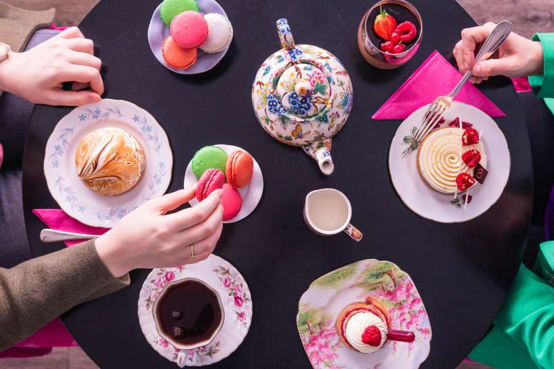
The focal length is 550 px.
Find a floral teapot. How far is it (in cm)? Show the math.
Location: (302, 96)
Edges: (280, 19), (327, 174)
Size in pixels = √((327 - 280)² + (174 - 19)²) = 162 px
Real size ≈ 18.5 cm
Depth = focal length · real size / size in pixels = 550 · 18.5 / 162 = 62.8 cm
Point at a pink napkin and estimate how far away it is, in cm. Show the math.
Location: (433, 88)
Edges: (373, 114), (481, 91)
Size in pixels = √((481 - 373)² + (114 - 91)²) = 110 px
Real size ≈ 14.2 cm
Depth = focal length · real size / size in pixels = 550 · 14.2 / 110 = 71.0 cm
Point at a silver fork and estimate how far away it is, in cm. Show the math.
Location: (446, 99)
Edges: (408, 148), (508, 21)
Size in pixels = √((508 - 408)² + (148 - 21)²) = 162 px
Real size ≈ 20.2 cm
Depth = focal length · real size / size in pixels = 550 · 20.2 / 162 = 68.6 cm
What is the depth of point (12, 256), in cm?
75.9
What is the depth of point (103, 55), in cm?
71.7
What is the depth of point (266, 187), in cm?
70.9
